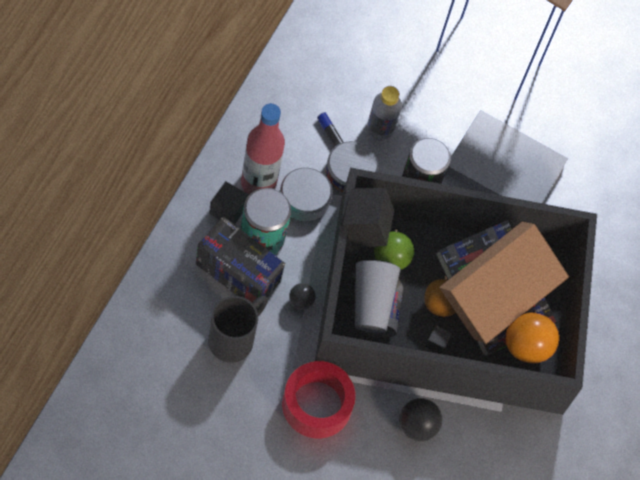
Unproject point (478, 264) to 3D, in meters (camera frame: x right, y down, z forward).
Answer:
(0.242, 0.037, 2.576)

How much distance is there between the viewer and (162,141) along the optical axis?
138.52 inches

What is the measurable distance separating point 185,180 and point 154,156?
2.474 ft

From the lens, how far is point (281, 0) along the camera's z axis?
370.2 cm

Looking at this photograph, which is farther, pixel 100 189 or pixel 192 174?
pixel 100 189

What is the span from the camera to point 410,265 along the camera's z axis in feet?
8.98

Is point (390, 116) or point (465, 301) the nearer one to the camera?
point (465, 301)

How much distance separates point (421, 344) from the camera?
2678 mm

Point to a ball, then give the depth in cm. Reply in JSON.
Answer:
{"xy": [302, 296], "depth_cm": 264.9}

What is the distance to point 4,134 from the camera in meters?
3.48

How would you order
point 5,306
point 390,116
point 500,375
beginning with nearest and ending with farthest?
point 500,375 → point 390,116 → point 5,306

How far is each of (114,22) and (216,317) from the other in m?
1.21

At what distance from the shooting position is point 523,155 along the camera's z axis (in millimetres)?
2821

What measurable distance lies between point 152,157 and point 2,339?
0.50m

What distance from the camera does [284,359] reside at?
2645 millimetres

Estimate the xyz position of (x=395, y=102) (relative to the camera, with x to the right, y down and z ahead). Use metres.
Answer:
(0.123, -0.223, 2.747)

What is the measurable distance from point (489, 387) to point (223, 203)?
513mm

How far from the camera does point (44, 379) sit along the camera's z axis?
10.712 feet
